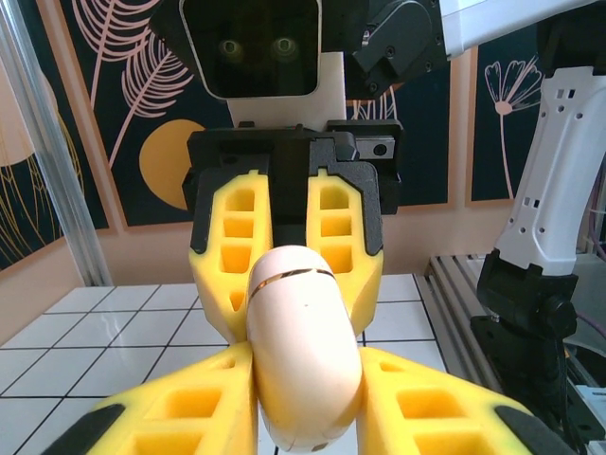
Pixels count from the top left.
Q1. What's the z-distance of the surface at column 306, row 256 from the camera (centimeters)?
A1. Roughly 8.6 cm from the viewpoint.

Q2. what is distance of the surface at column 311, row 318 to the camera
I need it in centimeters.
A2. About 7.5 cm from the camera.

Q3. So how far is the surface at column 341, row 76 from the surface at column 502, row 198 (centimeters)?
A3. It's about 65.2 cm.

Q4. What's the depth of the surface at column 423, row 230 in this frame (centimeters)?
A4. Roughly 73.5 cm from the viewpoint.

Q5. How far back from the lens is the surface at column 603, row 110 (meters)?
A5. I'd estimate 0.322 m.

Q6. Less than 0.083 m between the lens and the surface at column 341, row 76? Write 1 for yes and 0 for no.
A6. 0

